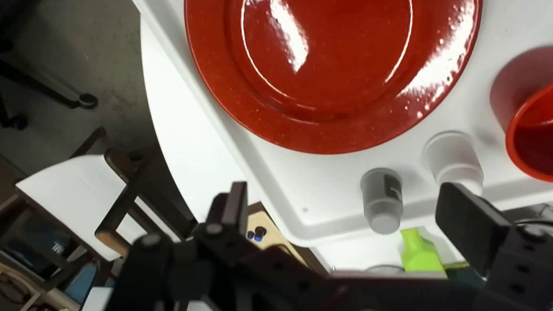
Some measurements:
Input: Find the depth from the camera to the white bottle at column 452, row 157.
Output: approx. 31.8 centimetres
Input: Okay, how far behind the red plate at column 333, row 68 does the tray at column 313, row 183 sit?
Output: approx. 8.6 centimetres
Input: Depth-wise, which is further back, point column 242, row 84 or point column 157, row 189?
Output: point column 157, row 189
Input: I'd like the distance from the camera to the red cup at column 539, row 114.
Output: approx. 31.8 centimetres
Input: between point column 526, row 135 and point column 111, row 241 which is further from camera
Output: point column 111, row 241
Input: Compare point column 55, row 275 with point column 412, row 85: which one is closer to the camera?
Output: point column 412, row 85
